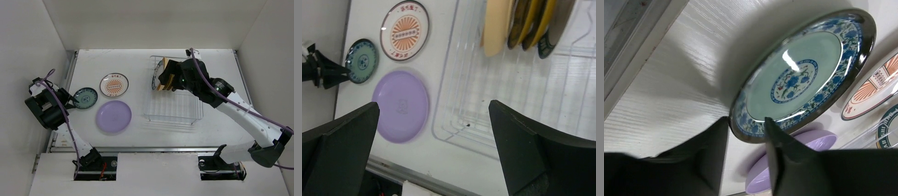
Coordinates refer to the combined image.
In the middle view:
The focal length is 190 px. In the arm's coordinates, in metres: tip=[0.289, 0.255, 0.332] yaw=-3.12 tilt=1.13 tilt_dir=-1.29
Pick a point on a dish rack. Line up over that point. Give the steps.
Dish rack: at (513, 102)
Going straight down, the gripper lands at: (507, 111)
Error right in the picture ≈ 0.012 m
Error up in the picture ≈ 0.018 m
Picture right, in the arm's axes = (cos(yaw), sin(yaw)) = (cos(-3.12), sin(-3.12)) = (-1.000, -0.022)
Picture up, in the arm's axes = (-sin(yaw), cos(yaw)) = (0.022, -1.000)
Move = error right × picture right + error up × picture up = 0.012 × (-1.000, -0.022) + 0.018 × (0.022, -1.000) = (-0.012, -0.018) m
Goal = tip + move = (0.289, 0.255) + (-0.012, -0.018) = (0.277, 0.237) m
Length of the move = √((-0.012)² + (-0.018)²) = 0.022 m
Lined up before moving (within 0.02 m)? 0.022 ≥ 0.02, so no
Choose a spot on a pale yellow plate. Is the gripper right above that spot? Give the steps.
Pale yellow plate: at (500, 5)
Going straight down, the gripper lands at: (507, 111)
Error right in the picture ≈ 0.038 m, after correcting for the viewing angle (in raw pixels, the point is left of the landing spot)
Error up in the picture ≈ 0.128 m
Picture right, in the arm's axes = (cos(yaw), sin(yaw)) = (cos(-3.12), sin(-3.12)) = (-1.000, -0.022)
Picture up, in the arm's axes = (-sin(yaw), cos(yaw)) = (0.022, -1.000)
Move = error right × picture right + error up × picture up = 0.038 × (-1.000, -0.022) + 0.128 × (0.022, -1.000) = (-0.035, -0.129) m
Goal = tip + move = (0.289, 0.255) + (-0.035, -0.129) = (0.254, 0.126) m
Length of the move = √((-0.035)² + (-0.129)²) = 0.134 m
Lined up (within 0.02 m)? 0.134 ≥ 0.02, so no
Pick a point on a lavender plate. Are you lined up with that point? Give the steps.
Lavender plate: at (400, 106)
Going straight down, the gripper lands at: (507, 111)
Error right in the picture ≈ -0.287 m
Error up in the picture ≈ 0.022 m
Picture right, in the arm's axes = (cos(yaw), sin(yaw)) = (cos(-3.12), sin(-3.12)) = (-1.000, -0.022)
Picture up, in the arm's axes = (-sin(yaw), cos(yaw)) = (0.022, -1.000)
Move = error right × picture right + error up × picture up = -0.287 × (-1.000, -0.022) + 0.022 × (0.022, -1.000) = (0.287, -0.016) m
Goal = tip + move = (0.289, 0.255) + (0.287, -0.016) = (0.576, 0.239) m
Length of the move = √(0.287² + (-0.016)²) = 0.287 m
Lined up (within 0.02 m)? 0.287 ≥ 0.02, so no
